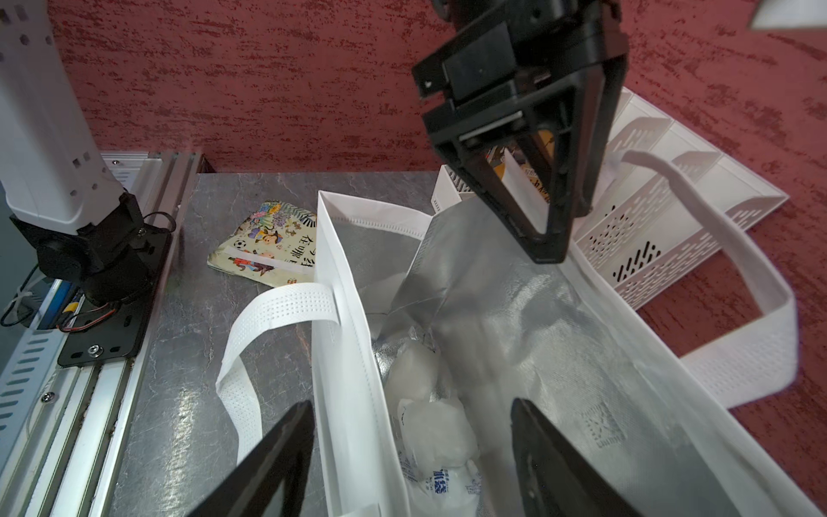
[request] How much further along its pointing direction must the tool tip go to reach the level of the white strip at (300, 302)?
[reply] 0.080 m.
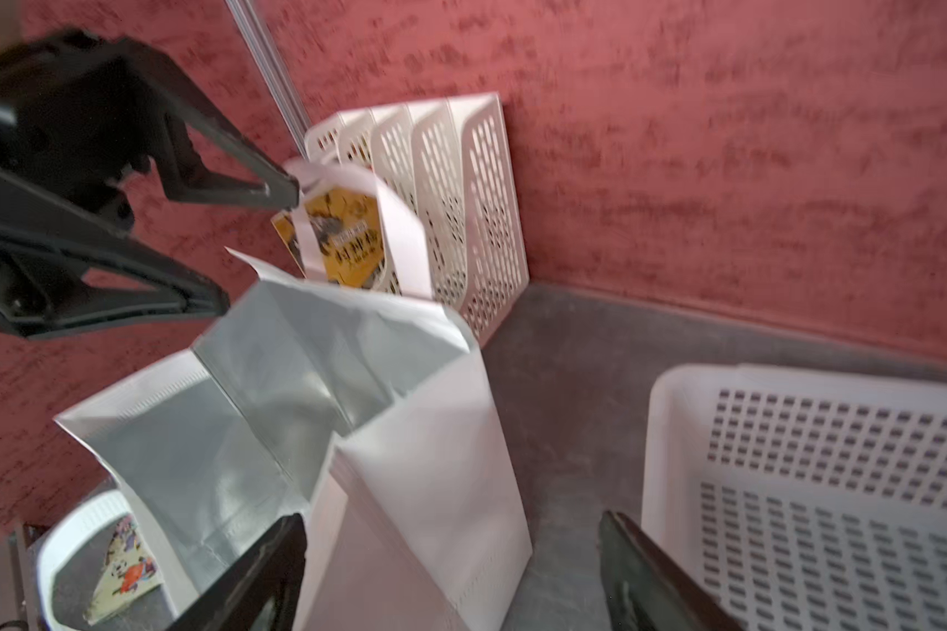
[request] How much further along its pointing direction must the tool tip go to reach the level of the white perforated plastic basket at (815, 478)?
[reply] 0.167 m.
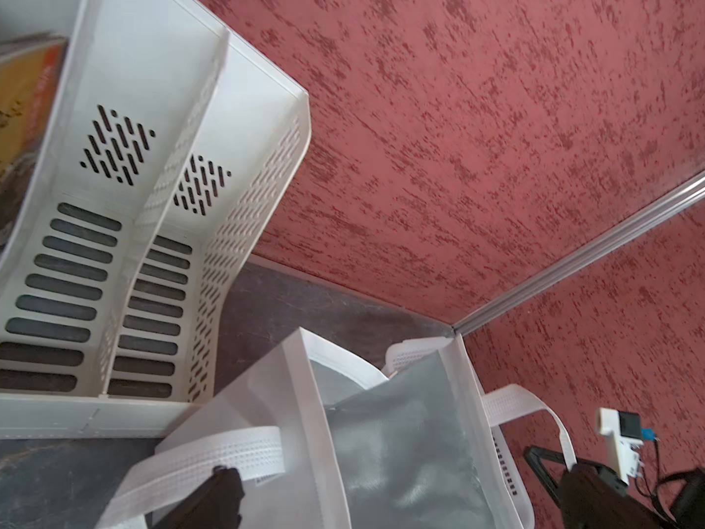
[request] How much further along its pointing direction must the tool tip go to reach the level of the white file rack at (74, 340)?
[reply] 0.213 m.
